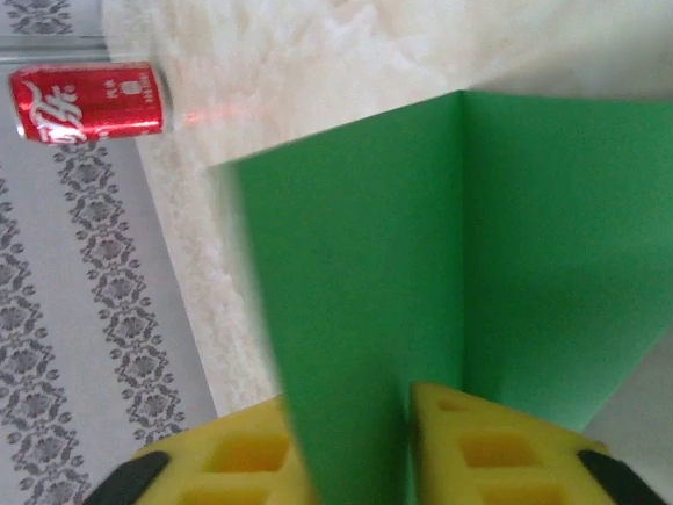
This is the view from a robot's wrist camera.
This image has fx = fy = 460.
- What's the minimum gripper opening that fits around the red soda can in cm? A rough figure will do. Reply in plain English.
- About 6 centimeters, judging by the image.
